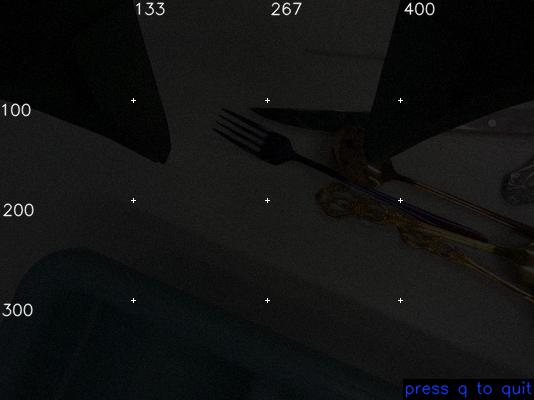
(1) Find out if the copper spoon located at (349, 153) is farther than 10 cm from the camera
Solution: Yes
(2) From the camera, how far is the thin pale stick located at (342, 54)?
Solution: Depth: 25.3 cm.
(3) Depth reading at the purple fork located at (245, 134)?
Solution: It's 25.2 cm away.
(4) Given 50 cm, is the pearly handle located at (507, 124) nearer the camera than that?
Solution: Yes
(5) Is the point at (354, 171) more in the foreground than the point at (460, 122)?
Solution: No
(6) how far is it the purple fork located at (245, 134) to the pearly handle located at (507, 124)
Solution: It's about 19.3 cm.
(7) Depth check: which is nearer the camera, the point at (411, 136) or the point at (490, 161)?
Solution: Closer: the point at (411, 136)
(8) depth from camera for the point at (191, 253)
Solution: About 24.7 cm from the camera.
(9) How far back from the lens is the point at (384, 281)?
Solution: The depth is 23.8 cm.
